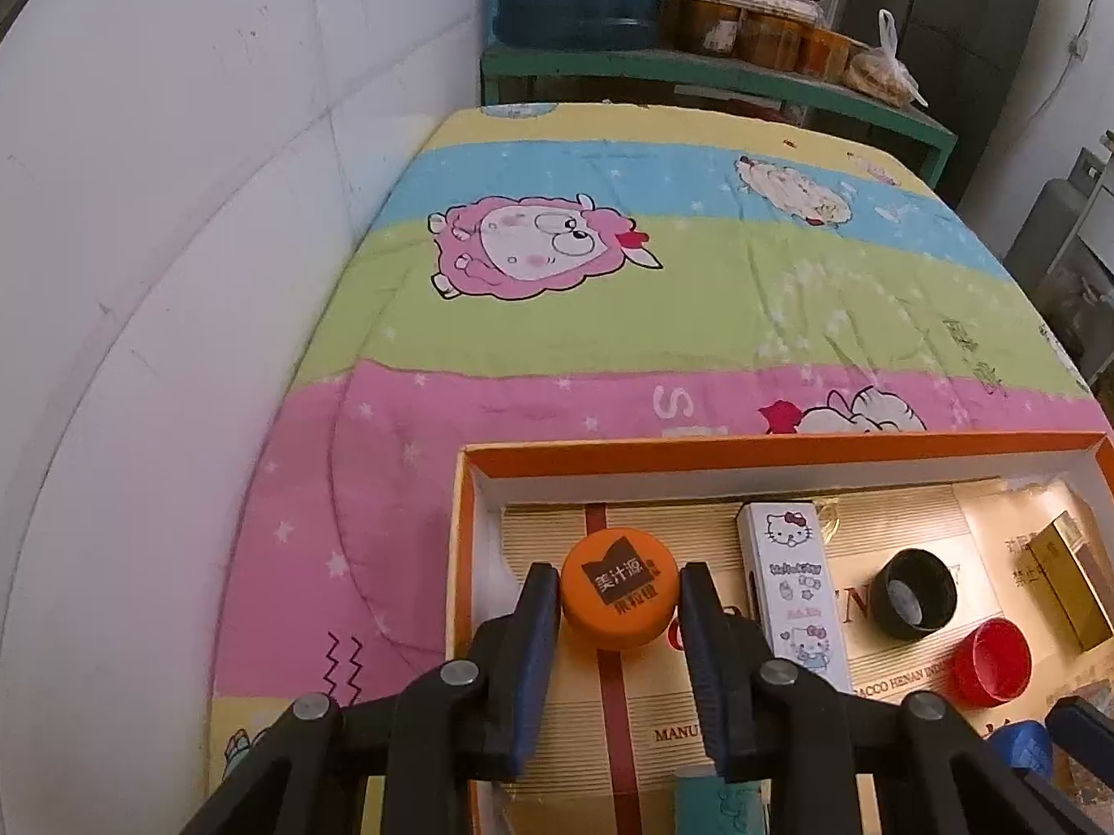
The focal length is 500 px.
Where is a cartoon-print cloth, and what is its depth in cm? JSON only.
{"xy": [566, 271], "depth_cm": 22.9}
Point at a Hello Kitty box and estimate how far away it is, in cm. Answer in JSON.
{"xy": [781, 546], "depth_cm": 13.9}
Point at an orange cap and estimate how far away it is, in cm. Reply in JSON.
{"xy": [619, 583], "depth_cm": 12.2}
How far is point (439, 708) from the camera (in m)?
0.070
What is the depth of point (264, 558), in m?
0.134
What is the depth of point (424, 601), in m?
0.134
